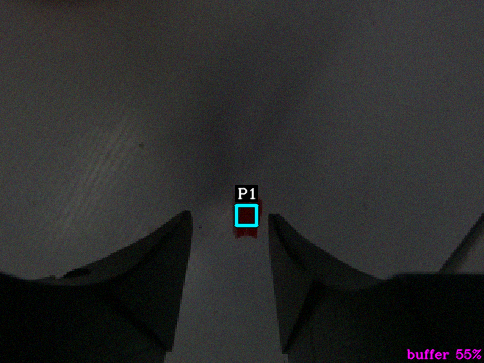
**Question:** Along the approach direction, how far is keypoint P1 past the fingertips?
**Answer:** Around 4 cm to go.

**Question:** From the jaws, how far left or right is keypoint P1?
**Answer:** Maybe 1 cm to the right.

